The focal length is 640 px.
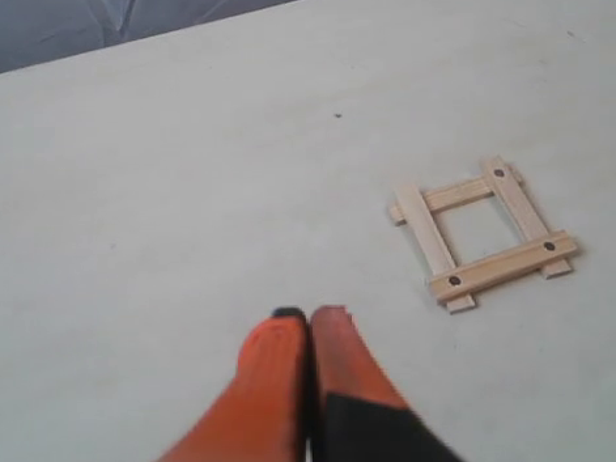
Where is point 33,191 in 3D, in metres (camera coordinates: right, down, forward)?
(-0.220, -0.032, 0.516)

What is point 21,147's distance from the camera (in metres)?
0.55

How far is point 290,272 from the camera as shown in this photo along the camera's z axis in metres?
0.46

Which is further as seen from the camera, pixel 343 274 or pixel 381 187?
pixel 381 187

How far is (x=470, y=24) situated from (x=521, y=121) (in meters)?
0.15

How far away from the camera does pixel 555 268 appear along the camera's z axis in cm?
45.0

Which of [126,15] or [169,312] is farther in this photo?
[126,15]

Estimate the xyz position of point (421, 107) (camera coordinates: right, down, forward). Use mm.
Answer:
(101, -109, 564)

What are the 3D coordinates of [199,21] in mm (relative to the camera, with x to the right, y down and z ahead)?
(-138, -267, 804)

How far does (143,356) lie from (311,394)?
0.34 m

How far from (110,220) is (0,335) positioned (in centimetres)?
11.0

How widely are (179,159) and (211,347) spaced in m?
0.18

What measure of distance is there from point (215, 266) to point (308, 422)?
36.6 cm

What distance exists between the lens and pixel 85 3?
0.74 m

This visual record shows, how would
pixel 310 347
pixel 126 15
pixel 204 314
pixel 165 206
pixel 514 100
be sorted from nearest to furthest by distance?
pixel 310 347 → pixel 204 314 → pixel 165 206 → pixel 514 100 → pixel 126 15

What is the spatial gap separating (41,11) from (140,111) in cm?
26.7

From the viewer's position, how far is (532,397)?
401 millimetres

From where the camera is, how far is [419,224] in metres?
0.47

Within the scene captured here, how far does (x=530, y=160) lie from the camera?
521 millimetres

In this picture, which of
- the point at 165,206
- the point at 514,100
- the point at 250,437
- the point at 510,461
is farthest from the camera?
the point at 514,100

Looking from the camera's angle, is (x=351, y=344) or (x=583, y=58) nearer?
(x=351, y=344)

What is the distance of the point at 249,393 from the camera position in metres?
0.09

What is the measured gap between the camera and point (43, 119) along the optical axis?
570 millimetres
